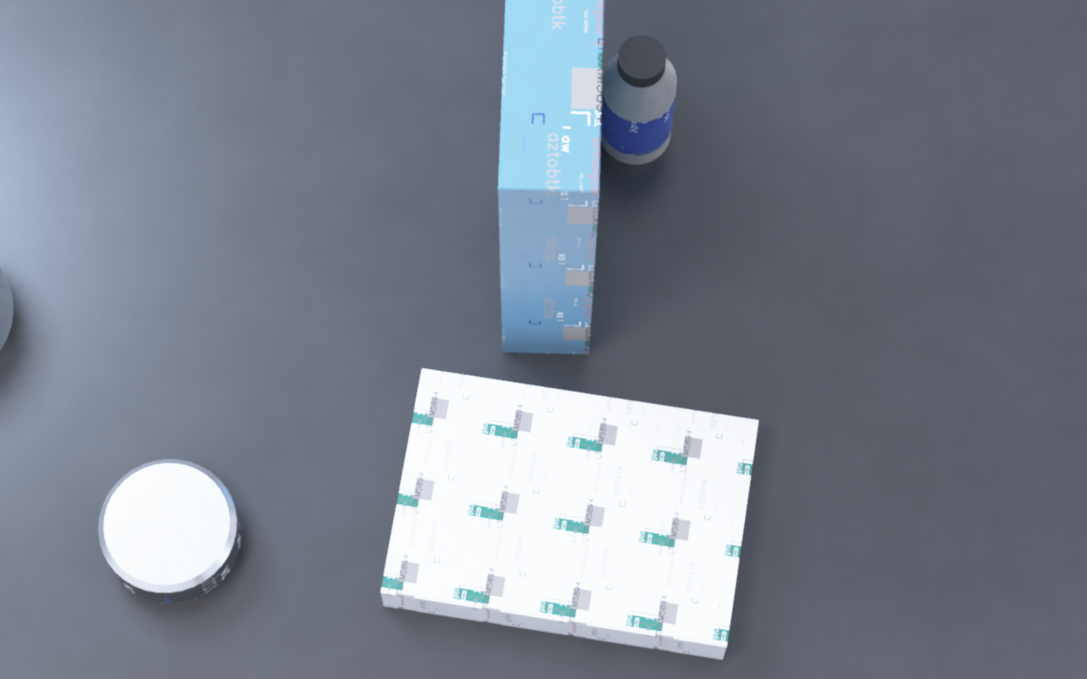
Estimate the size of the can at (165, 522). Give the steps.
True size: about 8.8 cm
Opposite edges: (138, 467), (201, 594)
Size in pixels = sqrt((201 - 138)^2 + (594 - 467)^2) = 142 px
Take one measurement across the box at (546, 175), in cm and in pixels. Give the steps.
True size: about 5.5 cm
Opposite edges: (498, 174), (598, 177)
Size in pixels = sqrt((598 - 498)^2 + (177 - 174)^2) = 100 px
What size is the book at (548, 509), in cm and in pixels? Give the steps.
True size: about 21.2 cm
Opposite edges: (400, 486), (740, 540)
Size in pixels = sqrt((740 - 400)^2 + (540 - 486)^2) = 344 px
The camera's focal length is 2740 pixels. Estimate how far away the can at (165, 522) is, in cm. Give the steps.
Distance = focal length * true size / size in pixels = 2740 * 8.8 / 142 = 169.8 cm
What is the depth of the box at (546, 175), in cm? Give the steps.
Distance = focal length * true size / size in pixels = 2740 * 5.5 / 100 = 150.7 cm
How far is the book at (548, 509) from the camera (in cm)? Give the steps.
Distance = focal length * true size / size in pixels = 2740 * 21.2 / 344 = 168.9 cm
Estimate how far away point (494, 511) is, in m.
1.681
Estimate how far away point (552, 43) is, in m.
1.524
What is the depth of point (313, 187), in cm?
179.0
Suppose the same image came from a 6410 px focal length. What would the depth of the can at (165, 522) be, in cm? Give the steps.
Distance = focal length * true size / size in pixels = 6410 * 8.8 / 142 = 397.2 cm
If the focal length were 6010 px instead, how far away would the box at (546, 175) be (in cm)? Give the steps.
Distance = focal length * true size / size in pixels = 6010 * 5.5 / 100 = 330.6 cm
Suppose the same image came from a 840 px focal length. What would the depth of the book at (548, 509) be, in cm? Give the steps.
Distance = focal length * true size / size in pixels = 840 * 21.2 / 344 = 51.8 cm
